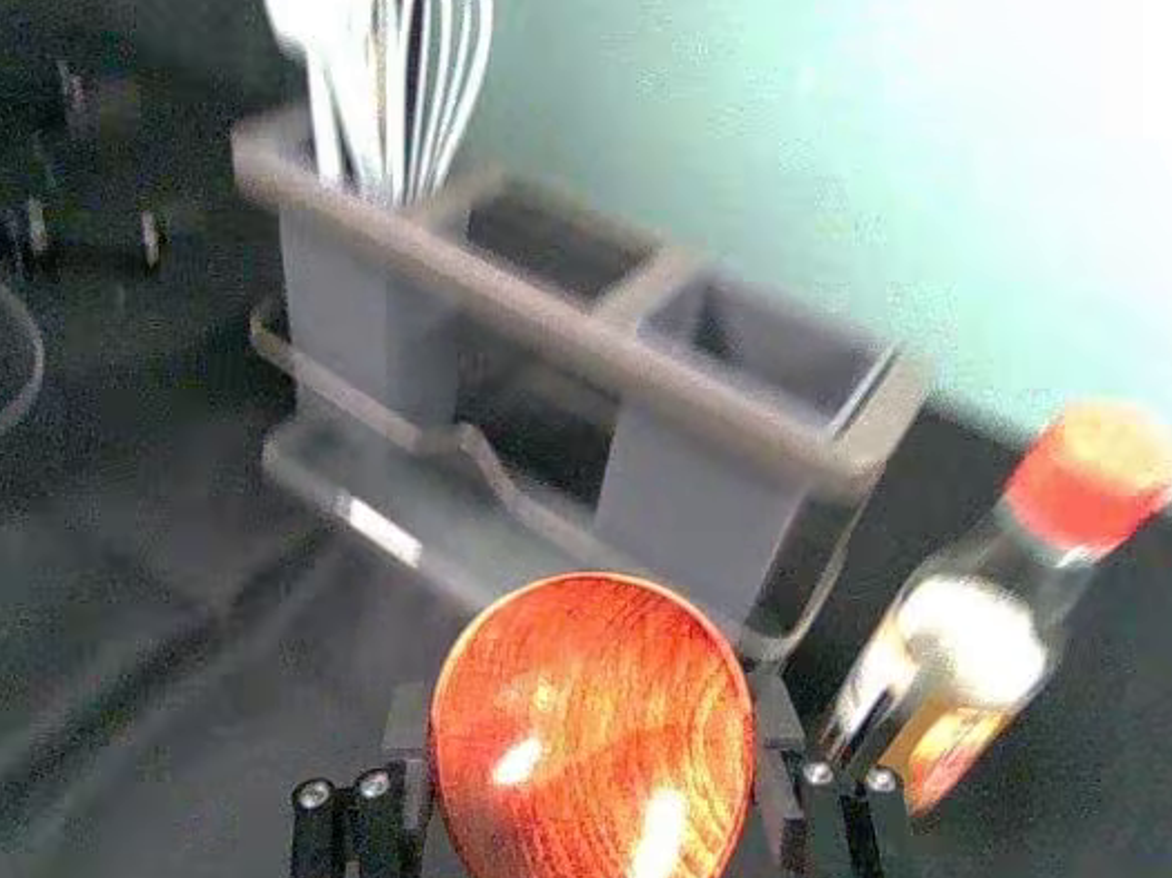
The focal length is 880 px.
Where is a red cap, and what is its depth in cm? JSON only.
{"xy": [1101, 468], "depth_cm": 21.2}
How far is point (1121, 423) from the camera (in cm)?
22.4
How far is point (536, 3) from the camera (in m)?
0.851
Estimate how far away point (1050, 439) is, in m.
0.226
